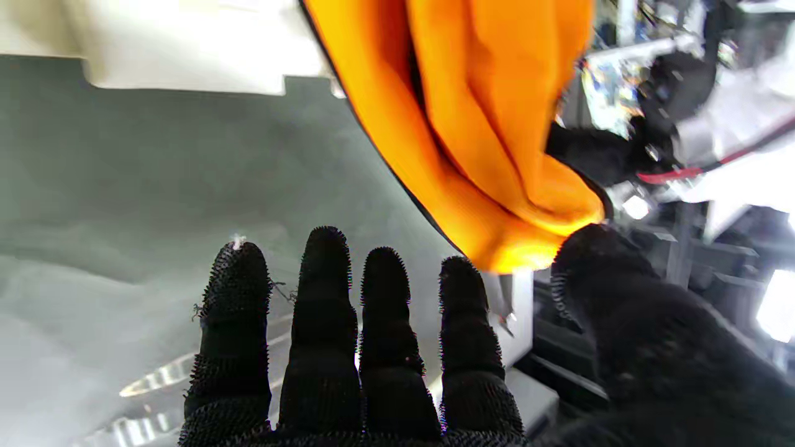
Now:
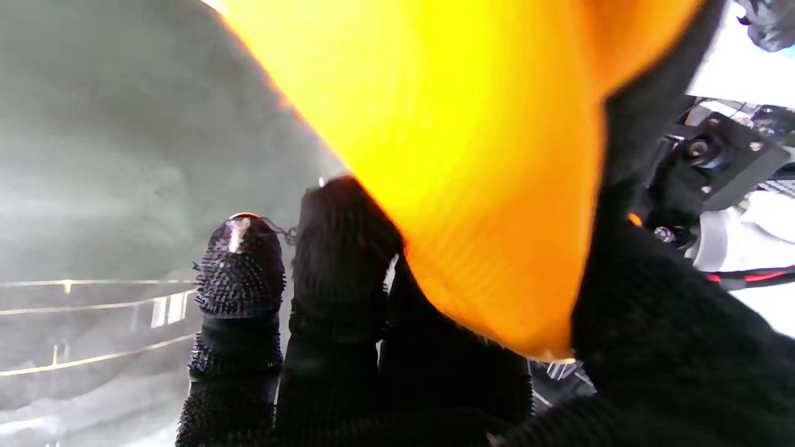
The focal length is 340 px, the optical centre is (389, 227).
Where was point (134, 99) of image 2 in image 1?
[234, 186]
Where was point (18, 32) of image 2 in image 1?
[154, 175]
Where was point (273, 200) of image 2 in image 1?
[354, 219]
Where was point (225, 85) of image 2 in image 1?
[287, 146]
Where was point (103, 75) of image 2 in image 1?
[210, 179]
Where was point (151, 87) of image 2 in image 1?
[241, 172]
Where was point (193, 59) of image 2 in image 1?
[259, 138]
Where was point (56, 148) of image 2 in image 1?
[203, 243]
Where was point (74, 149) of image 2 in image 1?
[213, 239]
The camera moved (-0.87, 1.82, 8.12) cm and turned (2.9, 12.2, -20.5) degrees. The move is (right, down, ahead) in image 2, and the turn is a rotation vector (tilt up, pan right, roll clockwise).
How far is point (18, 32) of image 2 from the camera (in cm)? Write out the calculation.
In image 1: (154, 175)
Lens distortion: too large to triangulate
Depth by eye ~ 36.0 cm
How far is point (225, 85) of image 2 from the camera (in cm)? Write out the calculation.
In image 1: (287, 146)
Lens distortion: small
With the camera's turn undone = (287, 146) rotated by (-2.9, -12.2, 20.5) degrees = (241, 112)
Shift in y = 112 - 85 = 27 px
Pixels from centre = 112 - 227 = -115 px
Depth = (focal length * move down - pixels from centre * move ahead) / shift = (340 * 1.82 - (-115) * 8.12) / 27 = (618.8 - (-933.8)) / 27 = 1552.6 / 27 = 57.5 cm
